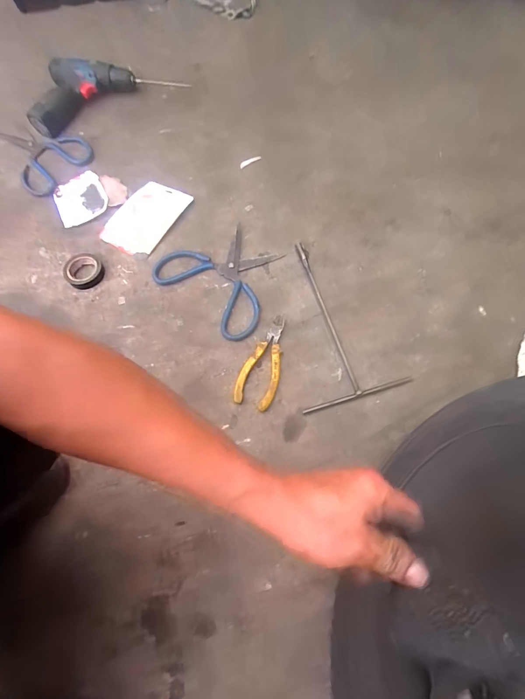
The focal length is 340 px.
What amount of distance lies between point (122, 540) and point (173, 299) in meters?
0.36

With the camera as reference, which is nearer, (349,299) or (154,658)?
(154,658)

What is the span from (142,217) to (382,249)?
442mm

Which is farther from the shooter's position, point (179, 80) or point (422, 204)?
point (179, 80)

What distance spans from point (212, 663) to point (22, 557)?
30.1 cm

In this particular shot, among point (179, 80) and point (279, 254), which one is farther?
point (179, 80)

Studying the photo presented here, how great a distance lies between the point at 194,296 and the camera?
57.0cm

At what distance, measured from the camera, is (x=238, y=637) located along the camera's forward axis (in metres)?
0.42

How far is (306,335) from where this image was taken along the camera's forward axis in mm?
545

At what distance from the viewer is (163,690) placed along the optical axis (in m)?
0.41

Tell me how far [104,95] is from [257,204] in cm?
45.0

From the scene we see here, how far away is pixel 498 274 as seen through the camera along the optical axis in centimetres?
59.7

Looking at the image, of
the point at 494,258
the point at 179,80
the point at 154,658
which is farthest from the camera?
the point at 179,80

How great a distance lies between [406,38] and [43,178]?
33.64 inches

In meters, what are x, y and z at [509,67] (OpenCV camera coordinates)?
(0.570, -0.652, 0.789)

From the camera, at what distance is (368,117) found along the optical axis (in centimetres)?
71.3

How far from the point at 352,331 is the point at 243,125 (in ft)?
1.53

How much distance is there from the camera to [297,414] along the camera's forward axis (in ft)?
1.66

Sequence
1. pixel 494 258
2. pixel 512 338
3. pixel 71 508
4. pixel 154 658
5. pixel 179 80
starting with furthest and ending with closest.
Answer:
pixel 179 80 → pixel 494 258 → pixel 512 338 → pixel 71 508 → pixel 154 658

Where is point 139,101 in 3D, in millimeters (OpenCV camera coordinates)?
(-276, -556, 764)

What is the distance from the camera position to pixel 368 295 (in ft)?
1.88

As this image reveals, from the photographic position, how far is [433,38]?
0.78 meters

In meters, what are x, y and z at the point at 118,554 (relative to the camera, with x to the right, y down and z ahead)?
(-0.193, 0.276, 0.458)
